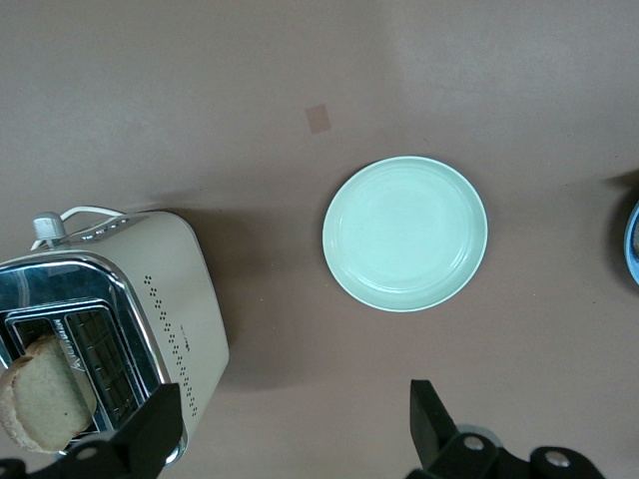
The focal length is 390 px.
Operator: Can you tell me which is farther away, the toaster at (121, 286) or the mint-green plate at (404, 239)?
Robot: the mint-green plate
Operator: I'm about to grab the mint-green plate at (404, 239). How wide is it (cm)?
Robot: approx. 20.0 cm
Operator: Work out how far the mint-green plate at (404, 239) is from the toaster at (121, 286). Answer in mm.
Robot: approx. 322 mm
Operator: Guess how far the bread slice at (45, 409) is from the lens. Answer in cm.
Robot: approx. 35.5 cm
